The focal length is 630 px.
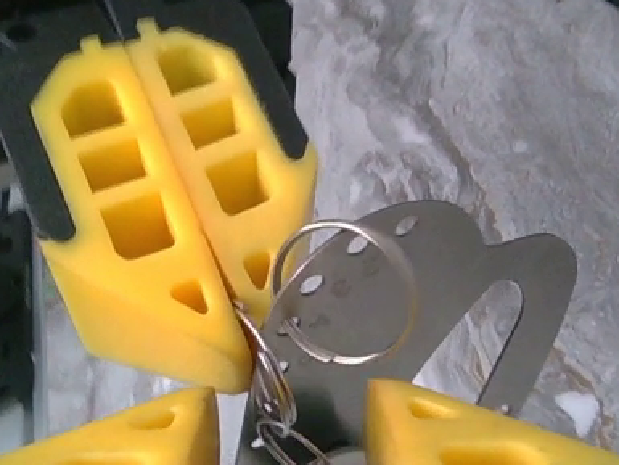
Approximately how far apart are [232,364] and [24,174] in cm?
4.6

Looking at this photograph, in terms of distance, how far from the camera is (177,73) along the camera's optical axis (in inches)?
4.63

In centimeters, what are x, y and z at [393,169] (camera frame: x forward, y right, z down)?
(45.3, 6.0, -4.6)

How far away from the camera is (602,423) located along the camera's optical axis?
12.32 inches

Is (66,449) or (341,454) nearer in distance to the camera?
(66,449)

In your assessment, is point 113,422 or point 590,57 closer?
point 113,422

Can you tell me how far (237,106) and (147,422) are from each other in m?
0.058

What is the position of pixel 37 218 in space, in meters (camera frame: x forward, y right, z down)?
(0.099, -0.044, -0.002)

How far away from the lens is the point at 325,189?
1.520 feet

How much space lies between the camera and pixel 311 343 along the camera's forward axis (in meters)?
0.107

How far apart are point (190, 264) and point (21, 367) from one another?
0.403 meters

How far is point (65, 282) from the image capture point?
0.101 m

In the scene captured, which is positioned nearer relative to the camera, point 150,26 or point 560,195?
point 150,26

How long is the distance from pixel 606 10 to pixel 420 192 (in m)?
0.215

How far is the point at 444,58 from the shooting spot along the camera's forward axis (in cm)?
50.6

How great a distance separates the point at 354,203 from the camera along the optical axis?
44.6cm

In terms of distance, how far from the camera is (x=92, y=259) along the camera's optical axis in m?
0.099

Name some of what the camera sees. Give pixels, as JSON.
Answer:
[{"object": "keyring", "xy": [341, 224]}, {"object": "flat holed steel tag", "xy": [478, 288]}]
